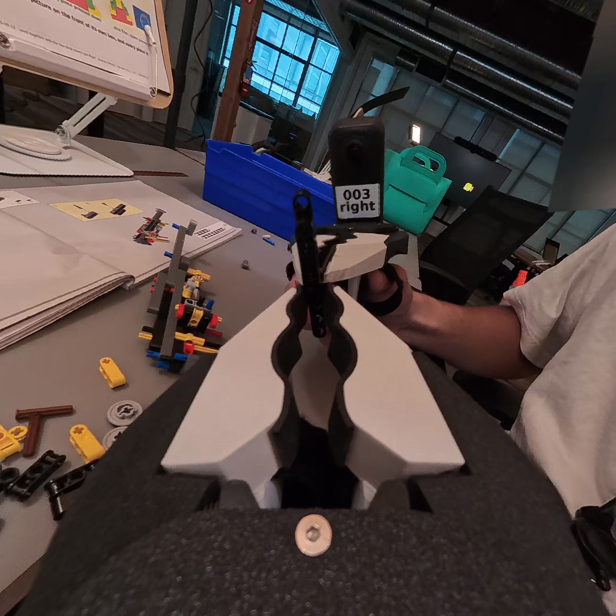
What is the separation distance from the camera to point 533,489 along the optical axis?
0.056m

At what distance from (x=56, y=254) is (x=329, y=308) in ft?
0.905

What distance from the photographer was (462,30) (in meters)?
4.361

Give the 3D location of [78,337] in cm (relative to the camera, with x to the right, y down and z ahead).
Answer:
(-16.9, 2.4, 22.7)

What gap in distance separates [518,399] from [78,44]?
753 mm

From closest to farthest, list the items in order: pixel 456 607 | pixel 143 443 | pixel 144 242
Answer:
1. pixel 456 607
2. pixel 143 443
3. pixel 144 242

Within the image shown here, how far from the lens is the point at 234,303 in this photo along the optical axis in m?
0.346

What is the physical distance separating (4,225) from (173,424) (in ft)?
1.072

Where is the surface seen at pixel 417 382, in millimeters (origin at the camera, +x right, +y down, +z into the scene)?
(31, 22, 83)

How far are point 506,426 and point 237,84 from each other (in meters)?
4.748

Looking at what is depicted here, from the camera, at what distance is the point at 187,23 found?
736 millimetres

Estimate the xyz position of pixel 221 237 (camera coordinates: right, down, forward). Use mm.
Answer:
(-133, -105, 478)

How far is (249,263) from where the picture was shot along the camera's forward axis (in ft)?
1.462

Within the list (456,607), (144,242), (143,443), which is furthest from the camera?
(144,242)

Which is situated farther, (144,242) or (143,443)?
(144,242)

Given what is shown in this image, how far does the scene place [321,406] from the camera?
26.2cm

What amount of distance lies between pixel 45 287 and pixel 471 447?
30.1cm

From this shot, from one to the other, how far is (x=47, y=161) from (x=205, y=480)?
1.907ft

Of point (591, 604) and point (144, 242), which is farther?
point (144, 242)

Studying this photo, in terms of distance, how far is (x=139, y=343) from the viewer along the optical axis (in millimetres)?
245

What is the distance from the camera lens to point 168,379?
0.226 m

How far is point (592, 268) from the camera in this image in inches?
12.60

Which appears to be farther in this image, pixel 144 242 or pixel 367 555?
pixel 144 242
